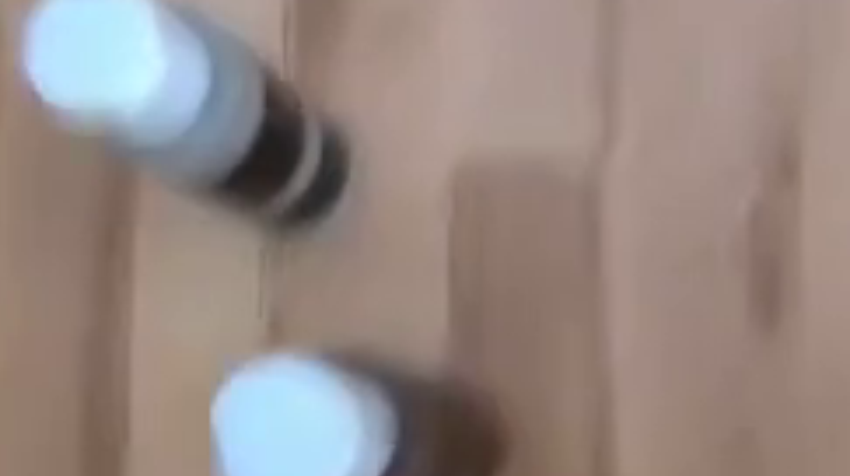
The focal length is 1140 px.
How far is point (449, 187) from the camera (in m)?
0.292
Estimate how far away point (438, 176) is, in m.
0.293
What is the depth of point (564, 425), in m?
0.283
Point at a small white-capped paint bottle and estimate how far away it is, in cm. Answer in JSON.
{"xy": [145, 75], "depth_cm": 20.6}
